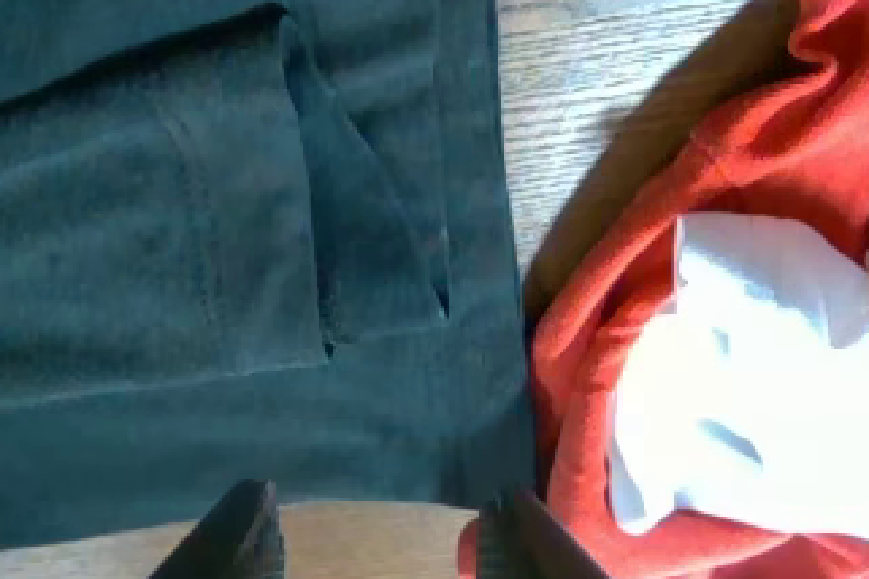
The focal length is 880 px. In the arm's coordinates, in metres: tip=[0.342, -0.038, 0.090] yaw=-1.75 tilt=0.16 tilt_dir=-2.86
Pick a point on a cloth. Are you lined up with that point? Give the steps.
Cloth: at (14, 209)
Where the gripper would land: (345, 136)
Error right in the image ≈ -0.065 m
Error up in the image ≈ -0.013 m
Image right, in the arm's axes = (cos(yaw), sin(yaw)) = (cos(-1.75), sin(-1.75)) = (-0.178, -0.984)
Image up, in the arm's axes = (-sin(yaw), cos(yaw)) = (0.984, -0.178)
Move = error right * image right + error up * image up = -0.065 * (-0.178, -0.984) + (-0.013) * (0.984, -0.178) = (-0.001, 0.066) m
Target = tip + move = (0.342, -0.038) + (-0.001, 0.066) = (0.341, 0.028) m
Distance to move = sqrt((-0.001)^2 + 0.066^2) = 0.066 m
Lined up (within 0.02 m)? 0.066 >= 0.02, so no
